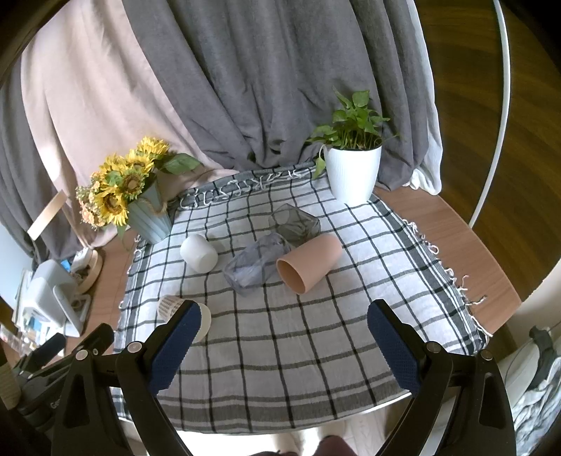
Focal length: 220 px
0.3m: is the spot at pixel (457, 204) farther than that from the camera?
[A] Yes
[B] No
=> A
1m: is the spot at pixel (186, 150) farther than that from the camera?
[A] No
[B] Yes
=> A
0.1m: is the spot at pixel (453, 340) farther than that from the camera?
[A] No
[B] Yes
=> B
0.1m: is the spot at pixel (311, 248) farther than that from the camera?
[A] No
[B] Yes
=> B
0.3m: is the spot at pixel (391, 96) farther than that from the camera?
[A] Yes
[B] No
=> A
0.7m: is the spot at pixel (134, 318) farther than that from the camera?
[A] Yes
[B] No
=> B
